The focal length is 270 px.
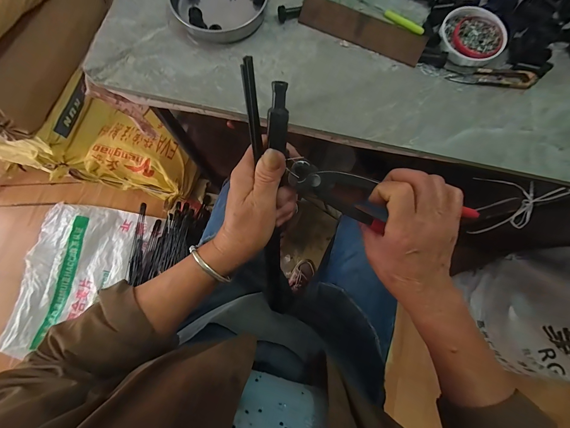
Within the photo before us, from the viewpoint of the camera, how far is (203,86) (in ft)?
1.246

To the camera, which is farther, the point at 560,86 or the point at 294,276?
the point at 294,276

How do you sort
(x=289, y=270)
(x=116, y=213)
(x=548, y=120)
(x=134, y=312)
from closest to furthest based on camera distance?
(x=134, y=312), (x=548, y=120), (x=289, y=270), (x=116, y=213)

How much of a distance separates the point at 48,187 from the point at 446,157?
1528 millimetres

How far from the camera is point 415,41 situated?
0.372 meters

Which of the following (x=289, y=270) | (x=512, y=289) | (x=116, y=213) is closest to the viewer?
(x=512, y=289)

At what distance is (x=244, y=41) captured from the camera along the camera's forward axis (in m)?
0.395

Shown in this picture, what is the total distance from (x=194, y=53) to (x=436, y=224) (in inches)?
15.49

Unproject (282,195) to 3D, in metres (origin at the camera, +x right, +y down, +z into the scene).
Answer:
(-0.003, -0.018, 0.267)

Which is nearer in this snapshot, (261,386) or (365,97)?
(261,386)

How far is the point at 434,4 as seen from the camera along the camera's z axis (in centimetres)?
40.8

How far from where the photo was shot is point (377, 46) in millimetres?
390

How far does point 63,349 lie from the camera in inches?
9.32

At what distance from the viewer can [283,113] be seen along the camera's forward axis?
228mm

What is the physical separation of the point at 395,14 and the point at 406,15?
22 millimetres

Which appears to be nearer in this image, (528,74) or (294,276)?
(528,74)

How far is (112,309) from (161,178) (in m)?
0.816

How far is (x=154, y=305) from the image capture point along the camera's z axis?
0.261 m

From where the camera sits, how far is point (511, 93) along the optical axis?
38.2cm

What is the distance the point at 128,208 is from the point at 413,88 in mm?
1153

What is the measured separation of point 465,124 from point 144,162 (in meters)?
0.952

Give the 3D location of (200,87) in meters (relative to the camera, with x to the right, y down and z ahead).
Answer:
(-0.119, -0.178, 0.379)

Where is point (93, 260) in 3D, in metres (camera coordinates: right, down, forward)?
(-0.797, 0.193, 1.117)
